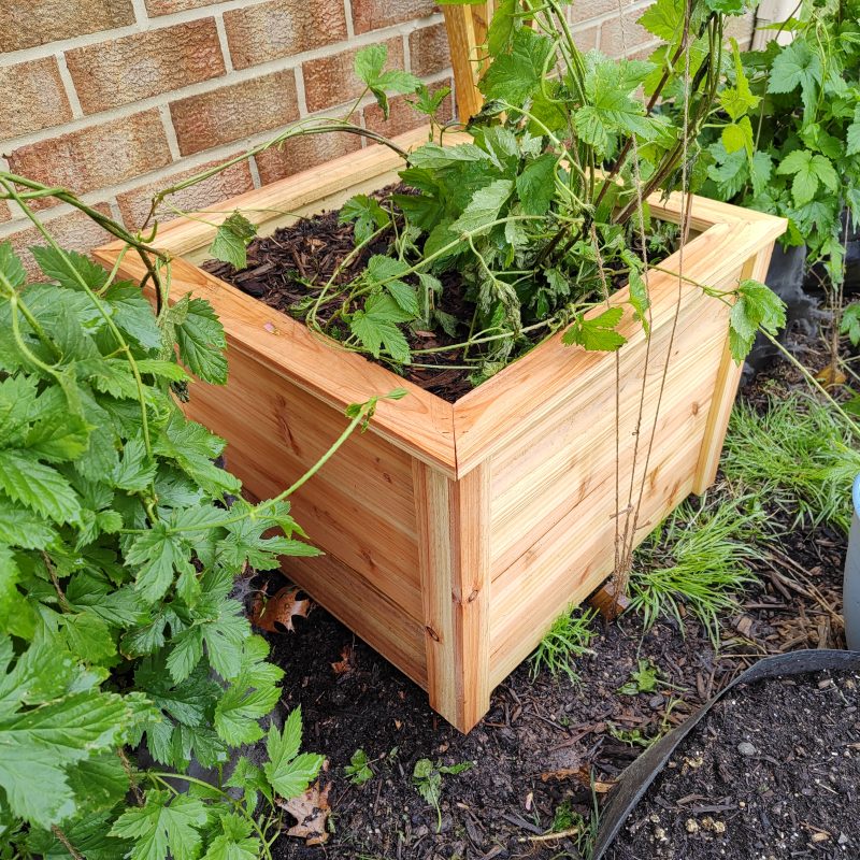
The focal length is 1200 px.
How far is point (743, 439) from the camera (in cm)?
189.3
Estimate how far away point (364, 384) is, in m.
1.271
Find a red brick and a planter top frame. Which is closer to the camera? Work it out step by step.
Red brick: at (96, 153), depth ~ 151.0 cm
Planter top frame: at (363, 375), depth ~ 128.2 cm
Depths: 128.2 < 151.0
Answer: planter top frame
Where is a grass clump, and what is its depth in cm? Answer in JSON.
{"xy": [698, 561], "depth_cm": 168.3}
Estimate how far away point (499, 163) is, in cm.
131.6
